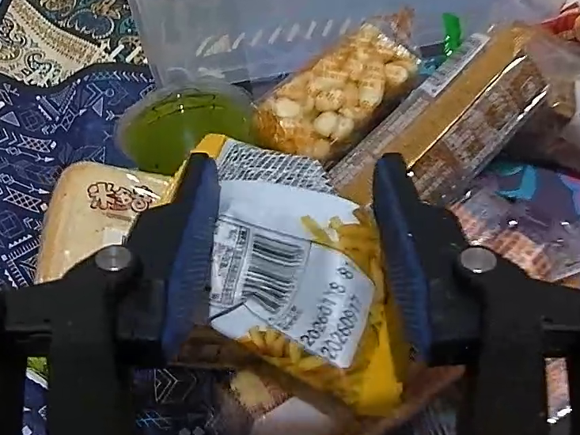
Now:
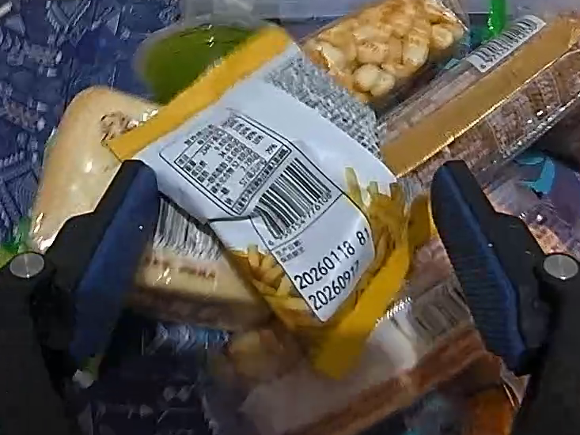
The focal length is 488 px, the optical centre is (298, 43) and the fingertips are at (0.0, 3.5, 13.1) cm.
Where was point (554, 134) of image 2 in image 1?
[522, 141]
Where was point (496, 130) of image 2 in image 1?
[455, 148]
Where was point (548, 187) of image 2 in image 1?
[531, 193]
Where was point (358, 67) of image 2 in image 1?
[317, 116]
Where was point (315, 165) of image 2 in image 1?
[275, 231]
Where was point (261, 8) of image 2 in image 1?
[232, 74]
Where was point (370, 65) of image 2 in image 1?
[328, 112]
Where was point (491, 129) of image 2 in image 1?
[450, 148]
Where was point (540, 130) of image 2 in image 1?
[503, 140]
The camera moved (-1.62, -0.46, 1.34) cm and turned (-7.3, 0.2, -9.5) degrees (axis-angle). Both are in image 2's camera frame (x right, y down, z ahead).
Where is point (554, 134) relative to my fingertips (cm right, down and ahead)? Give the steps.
In image 1: (522, 141)
Lens distortion: too large to triangulate
Estimated depth ≈ 18.5 cm
Right of the camera ≈ 10.9 cm
Down from the camera ≈ 3.9 cm
Offset = (right, down, depth) - fingertips = (10.9, 3.9, 18.5) - (0.0, 3.5, 13.1) = (10.9, 0.4, 5.4) cm
If I closed now, would that point be between the fingertips? no
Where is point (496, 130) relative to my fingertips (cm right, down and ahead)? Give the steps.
In image 1: (455, 148)
Lens distortion: too large to triangulate
Estimated depth ≈ 14.4 cm
Right of the camera ≈ 6.3 cm
Down from the camera ≈ 2.8 cm
Offset = (right, down, depth) - fingertips = (6.3, 2.8, 14.4) - (0.0, 3.5, 13.1) = (6.3, -0.7, 1.3) cm
If I closed now, would that point be between the fingertips? no
